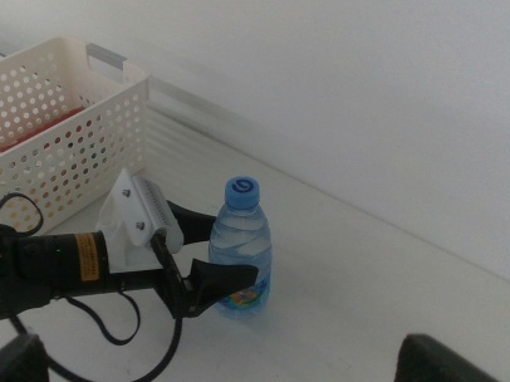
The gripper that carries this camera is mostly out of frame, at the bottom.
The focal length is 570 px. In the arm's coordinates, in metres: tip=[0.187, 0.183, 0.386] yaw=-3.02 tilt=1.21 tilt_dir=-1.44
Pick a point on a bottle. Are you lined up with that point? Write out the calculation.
Bottle: at (240, 253)
Where the gripper would land, going straight down: below the image
Gap right in the image ≈ 0.033 m
Gap up in the image ≈ 0.310 m
Image right, in the arm's axes = (cos(yaw), sin(yaw)) = (cos(-3.02), sin(-3.02)) = (-0.993, -0.121)
Image up, in the arm's axes = (-sin(yaw), cos(yaw)) = (0.121, -0.993)
Move = gap right × image right + gap up × image up = 0.033 × (-0.993, -0.121) + 0.310 × (0.121, -0.993) = (0.005, -0.312) m
Target = tip + move = (0.187, 0.183) + (0.005, -0.312) = (0.192, -0.129) m
Distance to move = √(0.005² + (-0.312)²) = 0.312 m
Lined up (within 0.02 m)? 0.312 ≥ 0.02, so no
